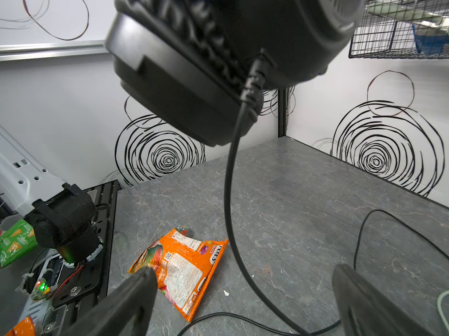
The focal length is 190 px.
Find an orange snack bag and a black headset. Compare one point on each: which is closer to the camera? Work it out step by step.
Orange snack bag: pixel (183, 259), depth ≈ 33.1 cm
Black headset: pixel (175, 67), depth ≈ 8.7 cm
Comparison: 8.7 < 33.1
Answer: black headset
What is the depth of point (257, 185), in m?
0.580
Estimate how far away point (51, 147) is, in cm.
56.3
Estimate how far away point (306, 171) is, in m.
0.615
